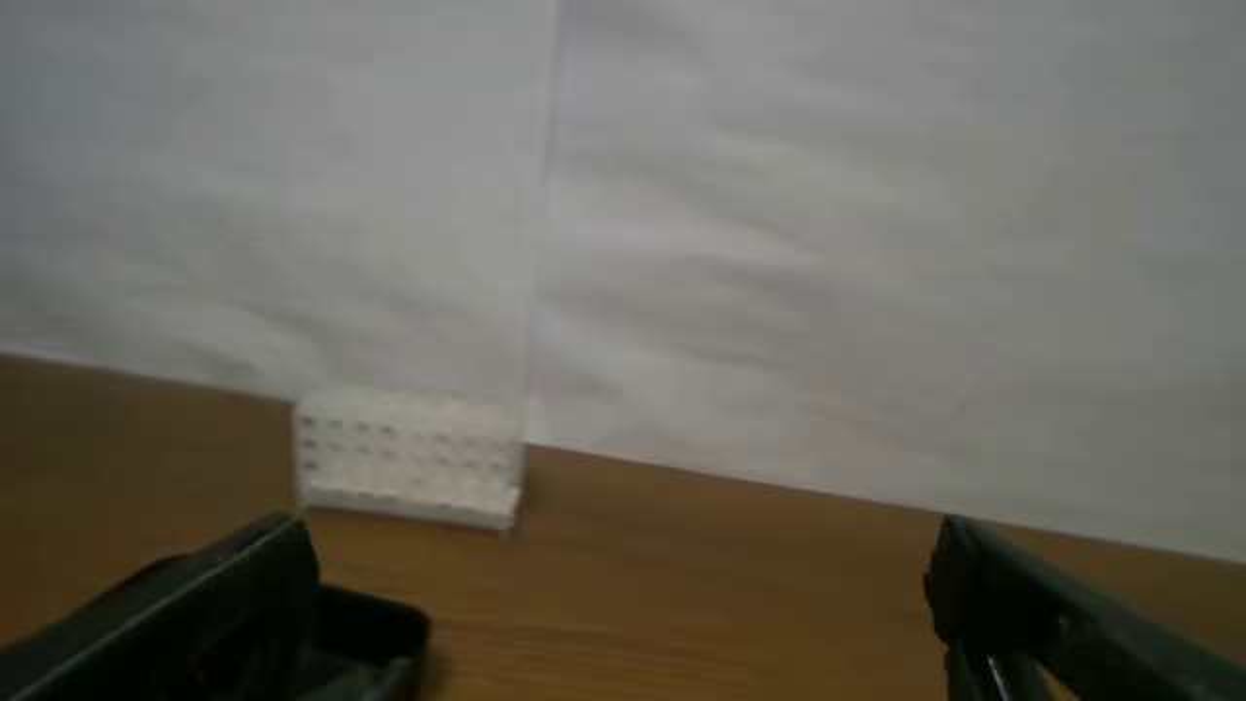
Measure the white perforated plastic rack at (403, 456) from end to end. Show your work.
Actual size ~ 19.0 cm
Edges: (297, 441), (521, 470)
Apparent size = sqrt((521 - 297)**2 + (470 - 441)**2) = 226 px
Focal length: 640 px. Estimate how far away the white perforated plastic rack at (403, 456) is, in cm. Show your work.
Distance = focal length * actual size / apparent size = 640 * 19.0 / 226 = 53.8 cm
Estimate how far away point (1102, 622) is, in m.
0.068
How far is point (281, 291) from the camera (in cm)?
69.0
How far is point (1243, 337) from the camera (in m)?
0.557
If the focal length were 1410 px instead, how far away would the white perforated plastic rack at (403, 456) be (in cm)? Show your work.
Distance = focal length * actual size / apparent size = 1410 * 19.0 / 226 = 118.5 cm
